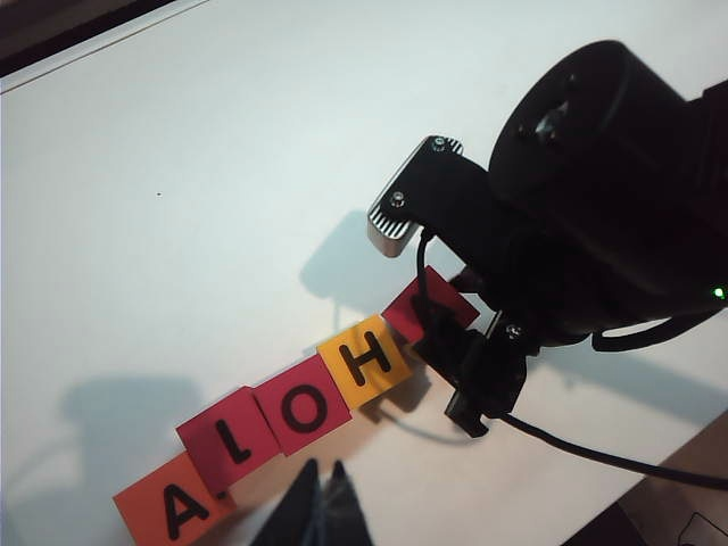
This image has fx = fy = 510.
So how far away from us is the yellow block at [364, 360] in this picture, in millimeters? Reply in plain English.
The distance from the camera to the yellow block at [364, 360] comes out to 362 millimetres.
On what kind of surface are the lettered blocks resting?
The lettered blocks are resting on a smooth white surface.
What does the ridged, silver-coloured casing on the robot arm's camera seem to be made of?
Metal
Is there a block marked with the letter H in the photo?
Yes, there is a block marked with the letter H.
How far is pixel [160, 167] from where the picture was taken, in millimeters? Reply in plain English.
Pixel [160, 167] has a depth from the camera of 441 millimetres.
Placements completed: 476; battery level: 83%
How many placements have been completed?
A total of 476 placements have been completed.
